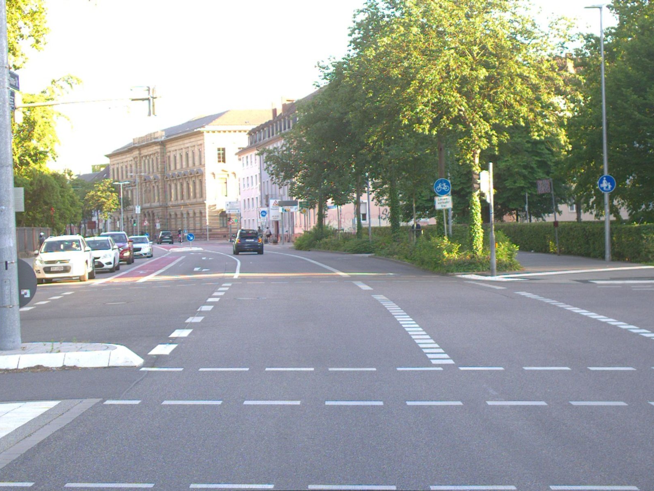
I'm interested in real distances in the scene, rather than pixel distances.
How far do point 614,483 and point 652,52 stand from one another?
4072 cm

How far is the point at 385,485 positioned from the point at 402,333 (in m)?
12.0

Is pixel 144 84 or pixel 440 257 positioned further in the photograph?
pixel 440 257

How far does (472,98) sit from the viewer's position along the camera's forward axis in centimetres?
4210

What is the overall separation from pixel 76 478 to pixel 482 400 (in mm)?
4871

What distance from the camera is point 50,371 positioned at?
1533 centimetres

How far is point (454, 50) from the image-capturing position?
1758 inches

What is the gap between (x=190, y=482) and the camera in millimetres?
8322

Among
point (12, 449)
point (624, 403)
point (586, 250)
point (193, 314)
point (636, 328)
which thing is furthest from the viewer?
point (586, 250)

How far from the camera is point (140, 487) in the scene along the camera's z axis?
8.27 metres

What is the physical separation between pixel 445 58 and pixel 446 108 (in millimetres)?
1985

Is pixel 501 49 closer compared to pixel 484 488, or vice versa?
pixel 484 488

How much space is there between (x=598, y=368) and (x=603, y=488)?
7315 millimetres

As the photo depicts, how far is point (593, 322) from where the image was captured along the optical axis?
21.8 m

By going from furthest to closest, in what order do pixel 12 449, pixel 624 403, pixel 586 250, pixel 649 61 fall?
pixel 586 250, pixel 649 61, pixel 624 403, pixel 12 449

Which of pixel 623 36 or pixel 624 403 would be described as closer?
pixel 624 403

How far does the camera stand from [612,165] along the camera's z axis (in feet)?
172

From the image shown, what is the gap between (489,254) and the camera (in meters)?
44.0

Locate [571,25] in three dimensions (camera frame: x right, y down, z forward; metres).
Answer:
(7.25, -6.47, 41.52)

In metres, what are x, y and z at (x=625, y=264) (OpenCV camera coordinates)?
(9.55, 0.59, 44.80)

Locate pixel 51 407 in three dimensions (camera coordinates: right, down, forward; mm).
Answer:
(-2347, 1369, 11928)

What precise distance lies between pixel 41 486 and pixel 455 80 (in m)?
34.1

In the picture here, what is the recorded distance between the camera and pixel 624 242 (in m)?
48.0
